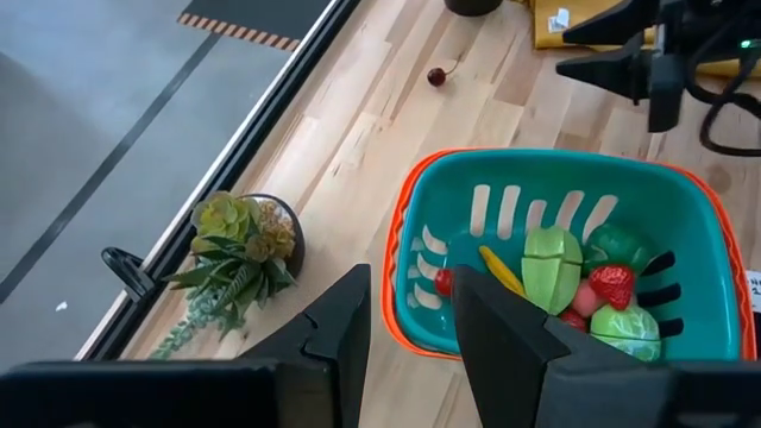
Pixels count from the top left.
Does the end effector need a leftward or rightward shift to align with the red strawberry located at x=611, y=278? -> Right.
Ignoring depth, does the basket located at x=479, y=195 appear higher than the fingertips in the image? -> Yep.
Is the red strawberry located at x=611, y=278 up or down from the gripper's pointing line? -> Down.
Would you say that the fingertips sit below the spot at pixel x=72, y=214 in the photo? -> Yep.
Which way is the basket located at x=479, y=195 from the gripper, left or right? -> Right.
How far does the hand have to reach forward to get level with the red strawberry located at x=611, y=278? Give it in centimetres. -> About 17.1cm.
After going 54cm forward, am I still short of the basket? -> Nope.
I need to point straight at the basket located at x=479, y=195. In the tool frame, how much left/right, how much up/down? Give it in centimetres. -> Right 8.0cm / down 4.9cm.
